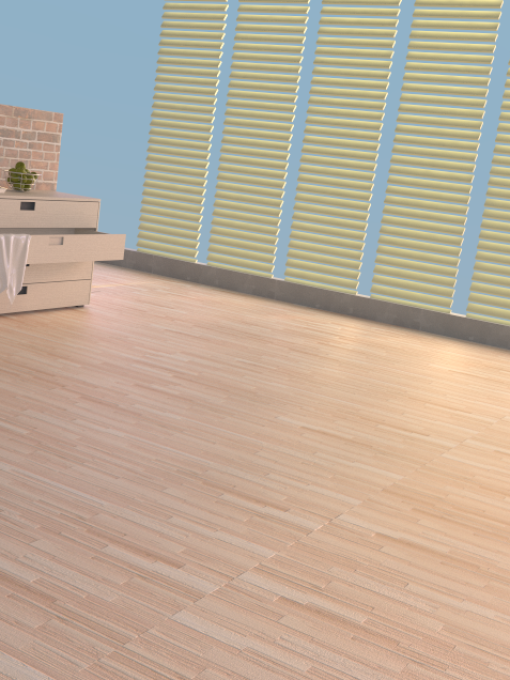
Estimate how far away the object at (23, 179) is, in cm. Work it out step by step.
Edge pixels: (5, 176), (36, 180)
Real size ≈ 17.0 cm
Size in the image = √((36 - 5)² + (180 - 176)²) = 31 px
Focal length ≈ 950 px
Distance from the camera = focal length × real size / size in the image = 950 × 17.0 / 31 = 521.0 cm
